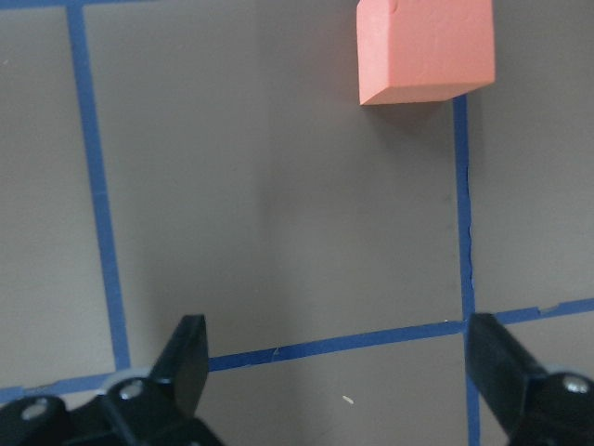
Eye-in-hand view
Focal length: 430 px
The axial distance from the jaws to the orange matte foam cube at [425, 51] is 10.0cm.
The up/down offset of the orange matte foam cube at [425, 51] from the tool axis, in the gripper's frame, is 11.2cm up.
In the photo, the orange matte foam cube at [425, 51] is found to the right of the gripper.
